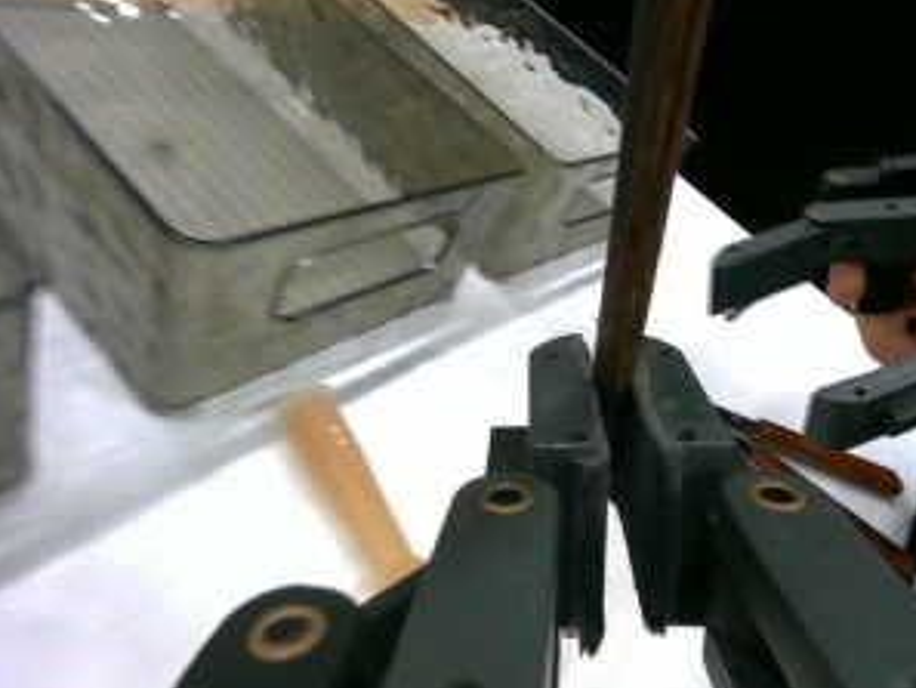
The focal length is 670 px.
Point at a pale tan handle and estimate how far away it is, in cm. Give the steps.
Location: (325, 442)
Edges: (324, 499), (371, 475)
Size in the image = sqrt((371 - 324)**2 + (499 - 475)**2) = 53 px
Real size ~ 1.7 cm
Depth = focal length * real size / size in the image = 670 * 1.7 / 53 = 21.5 cm
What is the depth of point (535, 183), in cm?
31.0
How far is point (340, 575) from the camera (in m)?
0.207
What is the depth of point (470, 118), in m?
0.289
